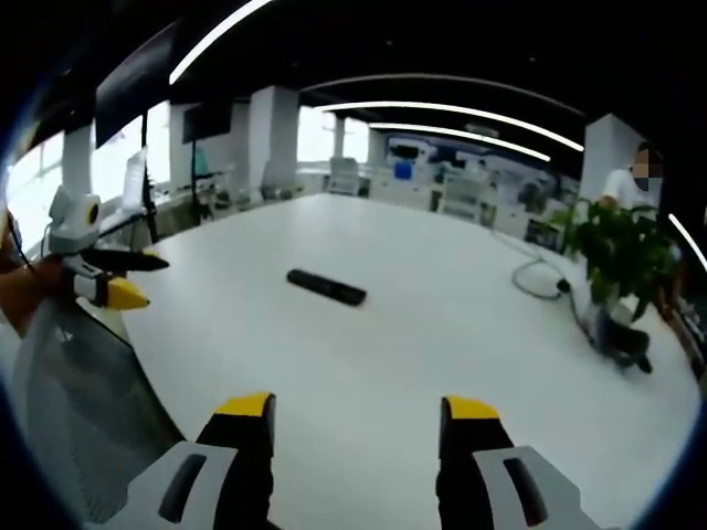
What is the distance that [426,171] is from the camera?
350.6cm

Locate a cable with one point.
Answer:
[536,276]

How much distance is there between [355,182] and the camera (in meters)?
2.965

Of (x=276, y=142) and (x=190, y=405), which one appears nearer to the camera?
(x=190, y=405)

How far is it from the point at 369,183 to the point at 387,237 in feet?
8.188

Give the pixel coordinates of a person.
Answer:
(624,182)

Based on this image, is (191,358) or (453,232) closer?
(191,358)

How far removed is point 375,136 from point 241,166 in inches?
113.07

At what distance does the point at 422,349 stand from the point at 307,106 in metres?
4.996

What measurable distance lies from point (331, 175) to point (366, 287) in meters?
3.069

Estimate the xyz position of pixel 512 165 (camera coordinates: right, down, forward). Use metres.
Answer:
(2.752, -2.052, 3.002)

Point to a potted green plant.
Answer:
[619,248]

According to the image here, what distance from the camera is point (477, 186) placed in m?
2.255

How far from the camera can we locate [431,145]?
3911 mm

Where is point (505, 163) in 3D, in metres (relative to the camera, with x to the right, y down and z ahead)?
(2.645, -2.078, 3.065)

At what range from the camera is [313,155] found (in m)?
4.113

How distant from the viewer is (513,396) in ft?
0.722

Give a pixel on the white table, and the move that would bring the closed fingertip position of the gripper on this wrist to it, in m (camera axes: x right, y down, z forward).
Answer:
(442, 353), offset (0.108, 0.041, 0.162)

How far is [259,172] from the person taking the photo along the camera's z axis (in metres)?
3.449

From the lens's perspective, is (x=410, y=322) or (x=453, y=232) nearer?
(x=410, y=322)

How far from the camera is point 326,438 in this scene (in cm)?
18.3

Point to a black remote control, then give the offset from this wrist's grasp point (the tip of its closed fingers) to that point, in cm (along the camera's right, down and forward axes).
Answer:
[327, 287], offset (-5.6, -4.7, 26.2)
